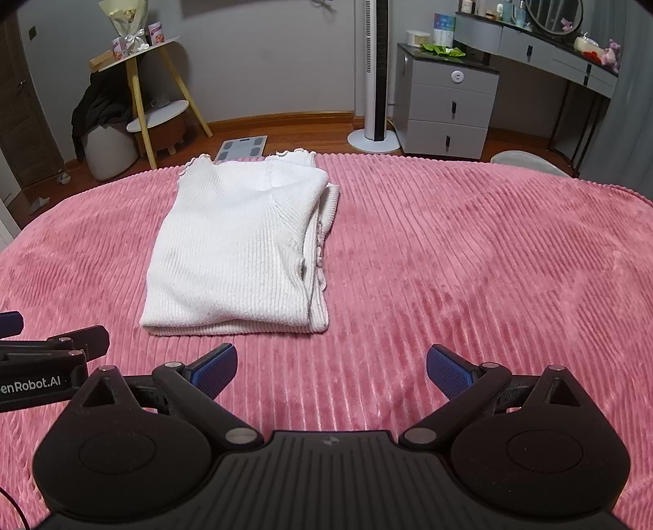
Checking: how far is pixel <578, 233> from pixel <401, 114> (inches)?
About 45.7 in.
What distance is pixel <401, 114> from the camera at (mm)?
It's about 1283 mm away.
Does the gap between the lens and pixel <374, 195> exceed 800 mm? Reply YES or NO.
NO.
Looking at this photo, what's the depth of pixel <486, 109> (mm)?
Somewhere near 1092 mm.
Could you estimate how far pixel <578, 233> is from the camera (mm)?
360 mm, roughly.
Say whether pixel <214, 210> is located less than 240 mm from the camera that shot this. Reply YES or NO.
NO.
